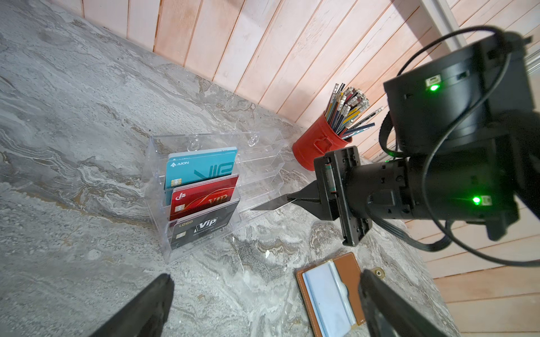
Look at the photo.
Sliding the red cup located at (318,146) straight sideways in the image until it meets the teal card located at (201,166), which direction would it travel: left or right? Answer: left
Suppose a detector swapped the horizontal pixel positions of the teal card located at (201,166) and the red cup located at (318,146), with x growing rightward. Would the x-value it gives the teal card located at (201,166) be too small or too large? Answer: too large
